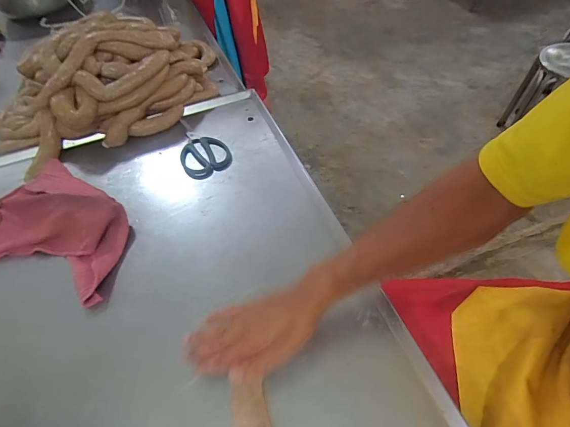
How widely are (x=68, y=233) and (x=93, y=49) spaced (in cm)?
38.6

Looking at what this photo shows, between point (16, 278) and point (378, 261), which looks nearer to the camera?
point (378, 261)

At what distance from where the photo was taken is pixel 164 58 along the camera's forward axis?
2.481 feet

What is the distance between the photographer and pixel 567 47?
1.379 metres

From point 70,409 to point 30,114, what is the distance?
22.52 inches

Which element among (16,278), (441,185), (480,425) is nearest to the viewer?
(441,185)

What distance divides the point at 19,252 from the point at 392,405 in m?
0.600

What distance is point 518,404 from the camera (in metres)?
0.362

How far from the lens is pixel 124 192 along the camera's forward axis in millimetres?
657

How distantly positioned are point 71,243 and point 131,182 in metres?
0.158

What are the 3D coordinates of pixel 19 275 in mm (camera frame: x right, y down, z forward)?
(-413, 96, 566)

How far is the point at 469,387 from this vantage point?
0.419m

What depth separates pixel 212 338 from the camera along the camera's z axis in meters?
0.437

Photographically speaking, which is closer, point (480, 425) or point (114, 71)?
point (480, 425)

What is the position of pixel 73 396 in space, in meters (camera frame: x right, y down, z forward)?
(-0.274, 0.238, 0.470)

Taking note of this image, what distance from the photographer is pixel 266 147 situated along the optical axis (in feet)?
2.332

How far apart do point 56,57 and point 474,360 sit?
2.899 ft

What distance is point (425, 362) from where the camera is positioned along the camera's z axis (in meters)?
0.429

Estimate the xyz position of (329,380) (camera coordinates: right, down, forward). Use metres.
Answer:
(0.056, 0.205, 0.430)

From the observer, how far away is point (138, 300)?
53.2 centimetres

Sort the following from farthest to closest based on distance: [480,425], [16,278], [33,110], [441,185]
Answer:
[33,110]
[16,278]
[480,425]
[441,185]

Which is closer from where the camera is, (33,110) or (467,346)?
(467,346)

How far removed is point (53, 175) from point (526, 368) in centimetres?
78.0
